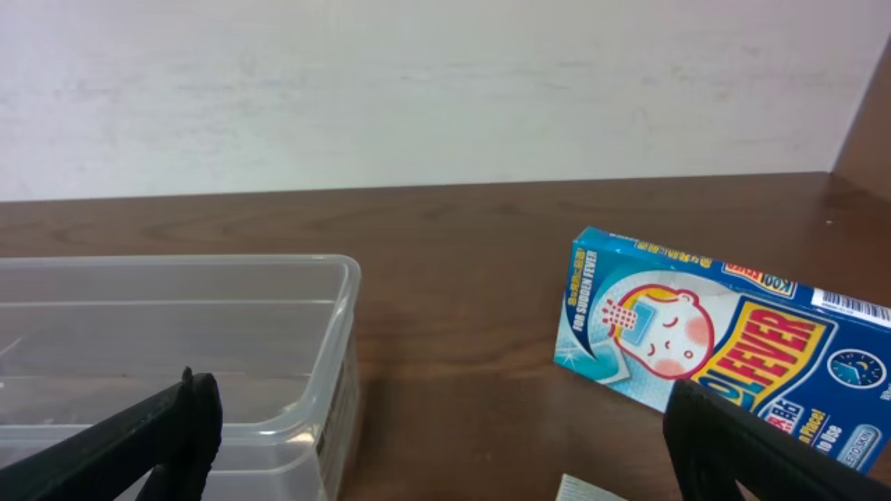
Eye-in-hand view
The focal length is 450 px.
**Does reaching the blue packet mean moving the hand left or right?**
I'm going with right.

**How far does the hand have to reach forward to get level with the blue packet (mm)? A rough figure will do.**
151 mm in the pointing direction.

